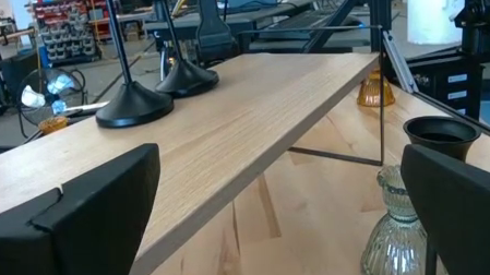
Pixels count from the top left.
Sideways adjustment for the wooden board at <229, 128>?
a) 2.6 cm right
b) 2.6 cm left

b

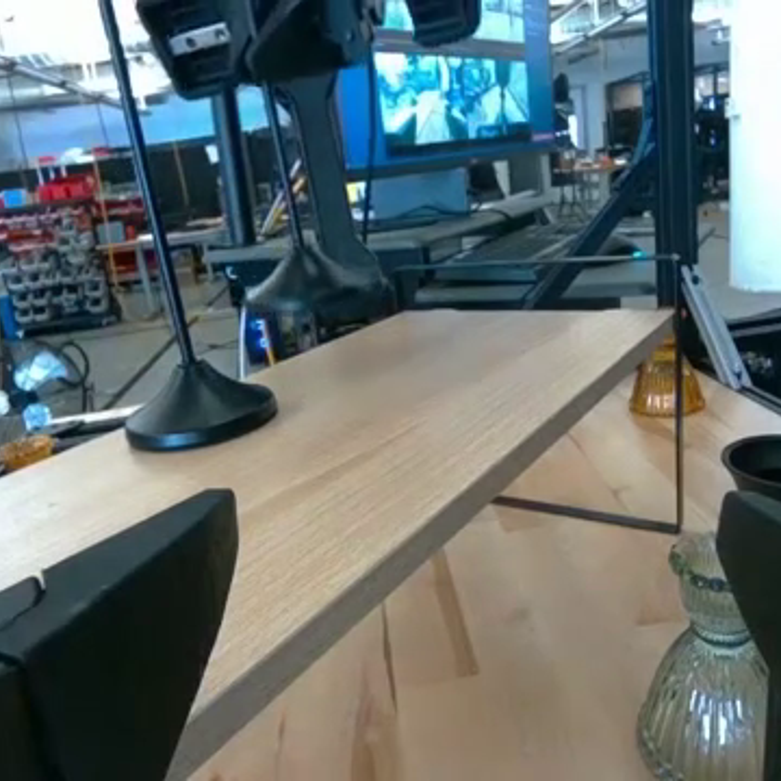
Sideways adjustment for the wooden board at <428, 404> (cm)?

0.6 cm left

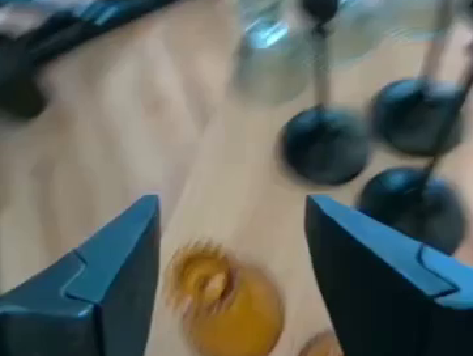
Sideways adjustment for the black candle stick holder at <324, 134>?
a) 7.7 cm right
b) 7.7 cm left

a

